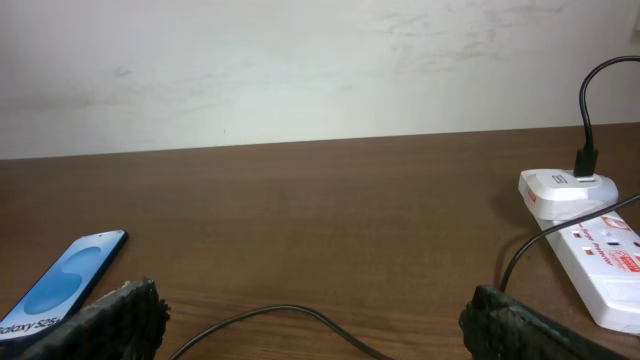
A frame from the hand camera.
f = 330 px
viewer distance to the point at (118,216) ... 49.7 cm
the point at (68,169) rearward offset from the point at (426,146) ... 15.3 cm
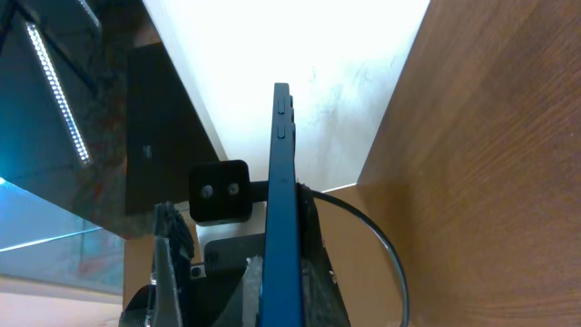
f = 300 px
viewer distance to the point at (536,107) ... 30.3 cm
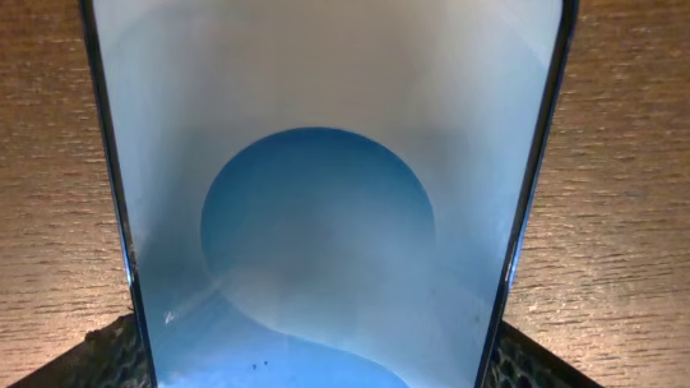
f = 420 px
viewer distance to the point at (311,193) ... 7.4 cm
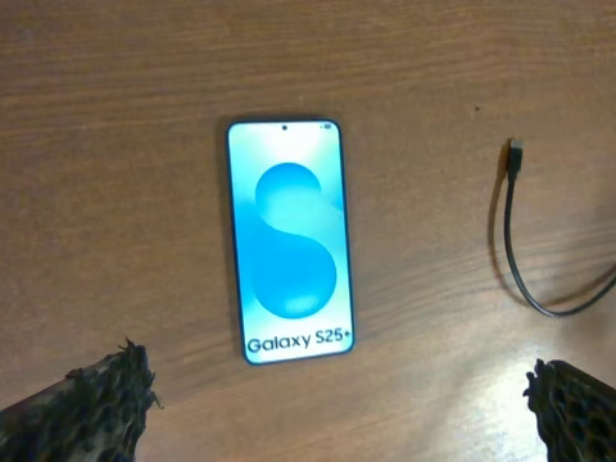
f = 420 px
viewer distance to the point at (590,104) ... 32.0 cm
